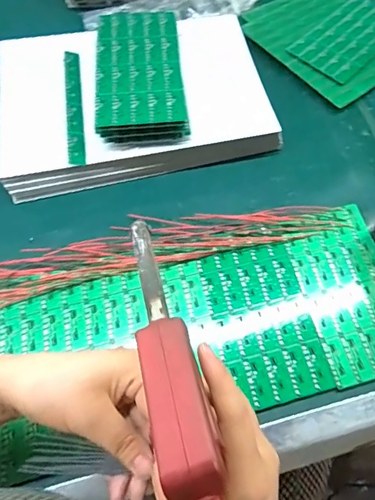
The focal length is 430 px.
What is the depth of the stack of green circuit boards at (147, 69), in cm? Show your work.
Opposite edges: (141, 12), (141, 142)
Physical size ≈ 16.0 cm
Size in the image = 142 - 12 = 130 px
Depth = focal length * physical size / size in the image = 430 * 16.0 / 130 = 52.9 cm
